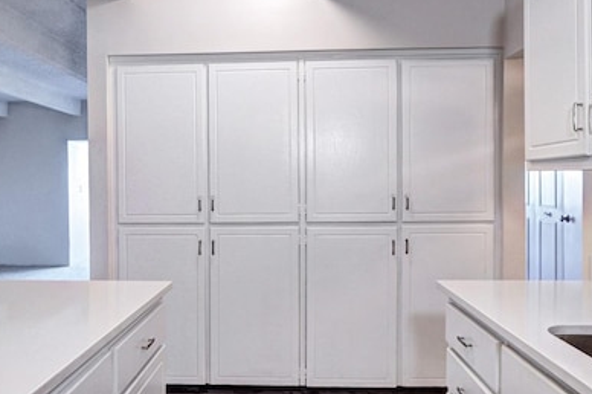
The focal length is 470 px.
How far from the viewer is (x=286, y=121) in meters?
2.80

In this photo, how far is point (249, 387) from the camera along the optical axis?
2985mm

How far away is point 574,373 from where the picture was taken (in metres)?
1.07

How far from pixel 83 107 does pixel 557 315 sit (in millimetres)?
7378

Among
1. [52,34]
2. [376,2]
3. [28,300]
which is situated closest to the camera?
[28,300]

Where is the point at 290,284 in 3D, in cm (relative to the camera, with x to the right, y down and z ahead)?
(-3, 51, 290)

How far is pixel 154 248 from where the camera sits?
292 cm

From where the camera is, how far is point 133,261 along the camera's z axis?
293 centimetres

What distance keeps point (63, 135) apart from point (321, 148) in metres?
5.90

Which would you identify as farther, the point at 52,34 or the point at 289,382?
the point at 52,34

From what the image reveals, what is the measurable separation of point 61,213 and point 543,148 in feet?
23.7

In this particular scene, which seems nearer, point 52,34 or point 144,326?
point 144,326

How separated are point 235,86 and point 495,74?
1548 millimetres

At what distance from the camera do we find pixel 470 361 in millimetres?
1660

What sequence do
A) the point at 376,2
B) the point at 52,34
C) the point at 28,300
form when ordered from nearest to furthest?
the point at 28,300 < the point at 376,2 < the point at 52,34

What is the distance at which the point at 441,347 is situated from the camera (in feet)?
9.49

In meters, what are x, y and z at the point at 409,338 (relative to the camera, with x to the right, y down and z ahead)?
(0.67, 0.82, 2.88)

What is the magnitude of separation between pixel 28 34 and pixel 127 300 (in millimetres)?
3209

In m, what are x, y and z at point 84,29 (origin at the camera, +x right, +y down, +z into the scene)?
(-1.98, -1.57, 4.25)

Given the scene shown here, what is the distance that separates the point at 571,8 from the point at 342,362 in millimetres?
2222

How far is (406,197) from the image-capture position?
282 centimetres

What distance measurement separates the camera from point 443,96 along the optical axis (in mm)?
2757

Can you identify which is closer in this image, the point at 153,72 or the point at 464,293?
the point at 464,293
